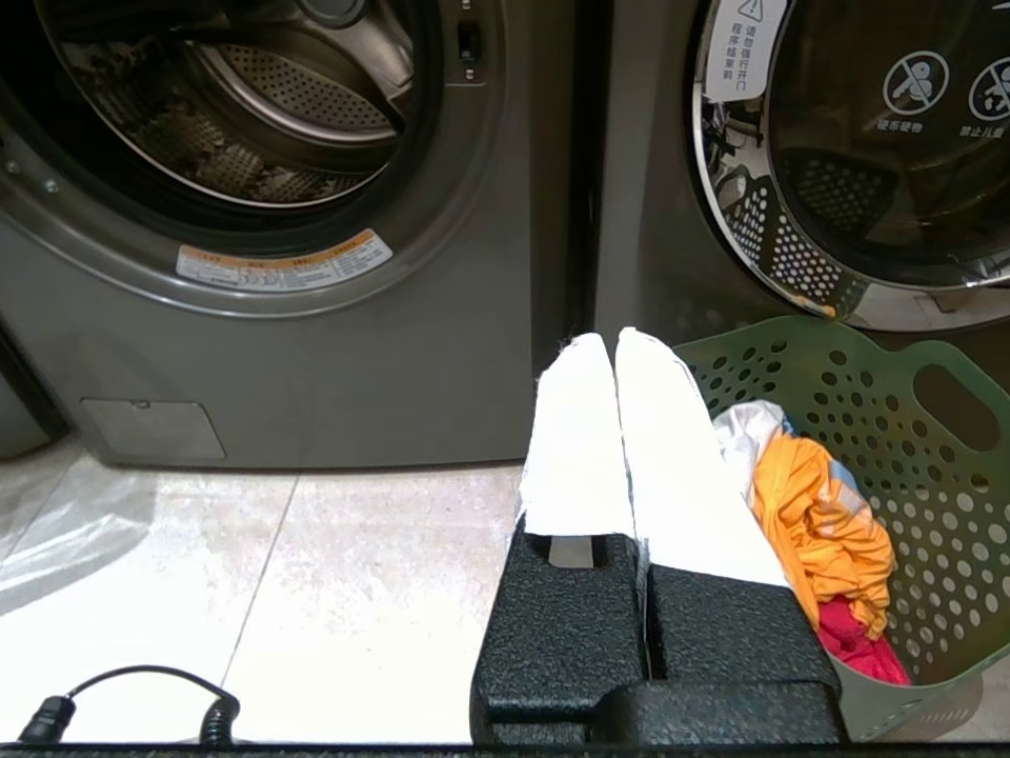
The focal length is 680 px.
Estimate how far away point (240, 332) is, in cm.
76.2
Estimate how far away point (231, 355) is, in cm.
78.4
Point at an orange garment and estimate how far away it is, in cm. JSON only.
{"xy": [827, 535], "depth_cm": 73.2}
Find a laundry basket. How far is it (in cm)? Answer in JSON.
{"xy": [995, 559], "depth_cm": 64.7}
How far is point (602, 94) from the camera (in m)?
0.625
